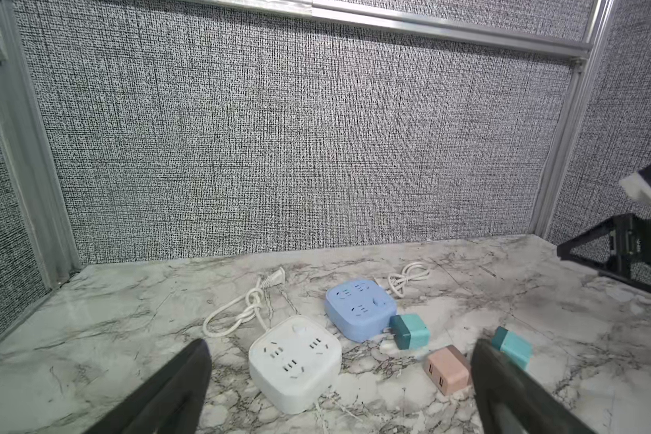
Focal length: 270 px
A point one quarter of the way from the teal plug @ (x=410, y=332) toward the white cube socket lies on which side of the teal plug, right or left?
left
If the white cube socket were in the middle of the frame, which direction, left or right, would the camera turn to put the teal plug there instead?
right
